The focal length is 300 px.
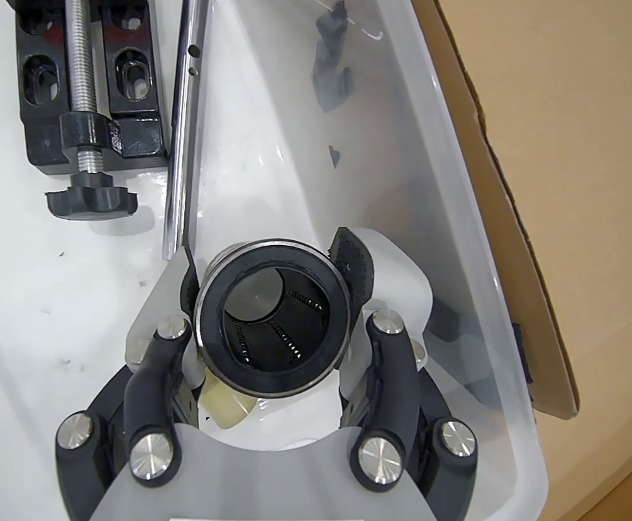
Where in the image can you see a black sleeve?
(273, 320)

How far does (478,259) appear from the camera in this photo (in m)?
0.080

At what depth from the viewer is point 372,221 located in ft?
0.382

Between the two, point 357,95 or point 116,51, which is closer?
point 357,95

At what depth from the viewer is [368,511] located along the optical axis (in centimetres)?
5.5

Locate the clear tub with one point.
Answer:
(446, 234)

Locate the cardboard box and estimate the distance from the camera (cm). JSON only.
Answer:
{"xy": [553, 87], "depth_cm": 13.7}

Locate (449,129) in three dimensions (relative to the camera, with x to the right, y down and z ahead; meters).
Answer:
(0.031, -0.031, 0.073)

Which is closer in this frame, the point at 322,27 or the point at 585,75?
the point at 322,27

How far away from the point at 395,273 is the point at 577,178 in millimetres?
113

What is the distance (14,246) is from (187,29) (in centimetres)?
13.4

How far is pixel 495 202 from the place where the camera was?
0.246 feet

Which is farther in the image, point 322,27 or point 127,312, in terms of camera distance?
point 127,312

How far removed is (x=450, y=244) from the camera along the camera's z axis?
8.4cm

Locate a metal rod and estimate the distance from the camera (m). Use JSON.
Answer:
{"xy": [187, 117], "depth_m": 0.134}

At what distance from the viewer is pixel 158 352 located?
77 millimetres

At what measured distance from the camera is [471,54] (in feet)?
0.407

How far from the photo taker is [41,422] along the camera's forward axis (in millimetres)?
133

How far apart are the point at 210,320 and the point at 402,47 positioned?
93 mm

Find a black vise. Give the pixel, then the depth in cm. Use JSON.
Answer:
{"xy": [80, 54], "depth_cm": 10.5}

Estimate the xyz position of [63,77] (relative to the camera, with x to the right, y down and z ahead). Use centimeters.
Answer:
(-10.9, -7.9, 11.1)
